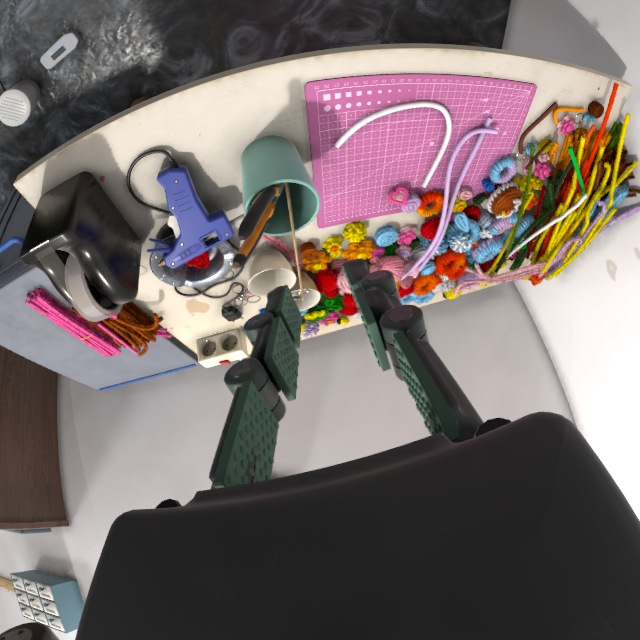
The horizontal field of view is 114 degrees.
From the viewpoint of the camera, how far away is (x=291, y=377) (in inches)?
5.28

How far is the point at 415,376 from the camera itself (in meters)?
0.085

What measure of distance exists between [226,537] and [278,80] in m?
0.323

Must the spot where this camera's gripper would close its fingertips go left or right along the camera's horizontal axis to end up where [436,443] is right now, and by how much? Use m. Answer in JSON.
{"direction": "right", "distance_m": 0.018}

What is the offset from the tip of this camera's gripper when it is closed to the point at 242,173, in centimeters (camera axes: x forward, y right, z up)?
(12.0, -7.8, 13.8)

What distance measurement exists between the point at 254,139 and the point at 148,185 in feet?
0.417

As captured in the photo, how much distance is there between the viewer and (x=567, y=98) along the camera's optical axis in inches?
11.01

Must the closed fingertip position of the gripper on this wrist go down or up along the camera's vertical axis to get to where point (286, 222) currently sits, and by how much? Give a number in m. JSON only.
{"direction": "up", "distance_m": 0.093}

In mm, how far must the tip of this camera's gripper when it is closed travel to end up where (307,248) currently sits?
302

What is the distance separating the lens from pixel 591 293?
56.1cm

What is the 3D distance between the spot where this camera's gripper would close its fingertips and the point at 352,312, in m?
0.454

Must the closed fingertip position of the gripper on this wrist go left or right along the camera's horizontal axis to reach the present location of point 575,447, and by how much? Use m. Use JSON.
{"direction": "right", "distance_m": 0.034}

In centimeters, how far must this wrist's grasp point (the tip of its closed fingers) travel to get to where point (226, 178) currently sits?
24.3

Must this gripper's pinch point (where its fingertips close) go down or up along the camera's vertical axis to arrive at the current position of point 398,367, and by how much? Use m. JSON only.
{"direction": "down", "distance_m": 0.024}

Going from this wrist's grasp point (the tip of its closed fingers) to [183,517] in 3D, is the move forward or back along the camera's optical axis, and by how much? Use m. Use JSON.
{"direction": "back", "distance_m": 0.124}

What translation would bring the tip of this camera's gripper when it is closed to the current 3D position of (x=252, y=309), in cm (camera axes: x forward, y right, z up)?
(42.8, -12.9, 1.3)

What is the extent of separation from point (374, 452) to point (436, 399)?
0.726m

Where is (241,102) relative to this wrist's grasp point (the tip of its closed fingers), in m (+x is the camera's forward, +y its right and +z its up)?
(0.079, -0.076, 0.198)

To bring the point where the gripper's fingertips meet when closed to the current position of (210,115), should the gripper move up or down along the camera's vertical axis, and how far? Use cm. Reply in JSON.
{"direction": "up", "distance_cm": 18.8}

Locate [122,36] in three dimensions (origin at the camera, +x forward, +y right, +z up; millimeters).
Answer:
(351, -369, 530)
